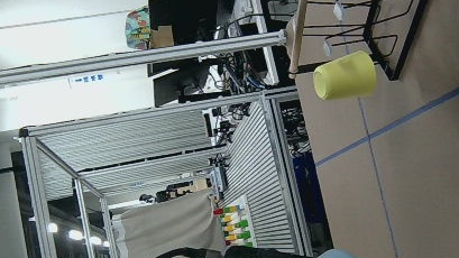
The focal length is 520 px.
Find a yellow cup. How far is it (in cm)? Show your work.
Position in the image: (347, 75)
Edges: (313, 79), (375, 71)
Size in pixels = √((375 − 313)² + (79 − 71)²) = 63 px
Real size ≈ 10.1 cm
Distance = focal length × real size ÷ size in pixels = 520 × 10.1 ÷ 63 = 83.4 cm
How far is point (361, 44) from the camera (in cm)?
103.6
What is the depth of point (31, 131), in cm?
200.1
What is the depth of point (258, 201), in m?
2.611
